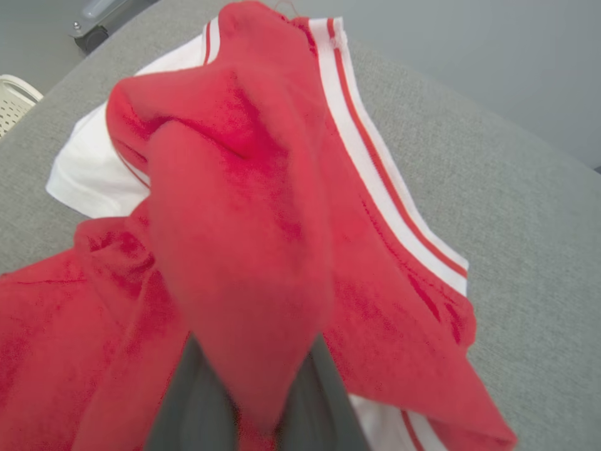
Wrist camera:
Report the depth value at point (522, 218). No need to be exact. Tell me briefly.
Maybe 23 cm.
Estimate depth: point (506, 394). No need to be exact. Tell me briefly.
Point (506, 394) sits about 18 cm away.
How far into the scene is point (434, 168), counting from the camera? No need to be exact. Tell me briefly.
Looks like 24 cm.
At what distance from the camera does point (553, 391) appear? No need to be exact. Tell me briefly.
I'd say 19 cm.
